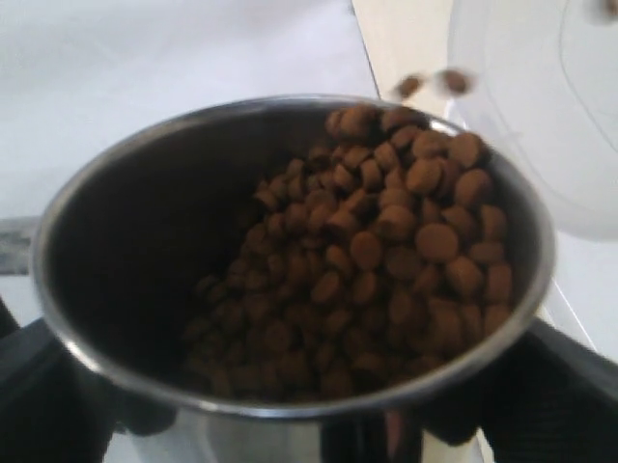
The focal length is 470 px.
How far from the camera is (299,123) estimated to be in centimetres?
12.7

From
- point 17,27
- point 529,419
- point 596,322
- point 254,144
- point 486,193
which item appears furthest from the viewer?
point 17,27

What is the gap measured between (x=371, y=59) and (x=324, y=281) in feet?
1.274

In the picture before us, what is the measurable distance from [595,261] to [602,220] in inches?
1.13

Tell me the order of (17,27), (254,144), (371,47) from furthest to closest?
1. (371,47)
2. (17,27)
3. (254,144)

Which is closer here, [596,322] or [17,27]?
[596,322]

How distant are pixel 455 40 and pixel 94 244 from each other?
31.7cm

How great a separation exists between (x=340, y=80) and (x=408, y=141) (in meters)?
0.351

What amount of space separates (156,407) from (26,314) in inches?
12.96

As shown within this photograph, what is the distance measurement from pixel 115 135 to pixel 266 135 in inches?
11.17

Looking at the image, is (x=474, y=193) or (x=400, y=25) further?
(x=400, y=25)

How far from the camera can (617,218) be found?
275mm

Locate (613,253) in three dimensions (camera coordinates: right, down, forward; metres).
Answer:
(0.180, 0.026, 0.283)

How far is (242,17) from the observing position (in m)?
0.419

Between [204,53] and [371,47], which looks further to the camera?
[371,47]

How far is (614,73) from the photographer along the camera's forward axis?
25.3 cm

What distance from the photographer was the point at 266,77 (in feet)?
1.377

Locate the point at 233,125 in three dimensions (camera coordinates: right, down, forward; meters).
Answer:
(-0.019, -0.022, 0.125)

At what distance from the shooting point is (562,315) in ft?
1.069

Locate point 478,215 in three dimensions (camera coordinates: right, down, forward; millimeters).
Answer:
(37, 1, 103)

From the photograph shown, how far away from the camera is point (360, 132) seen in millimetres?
119

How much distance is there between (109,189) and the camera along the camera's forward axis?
0.110m

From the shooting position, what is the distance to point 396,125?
11.7cm
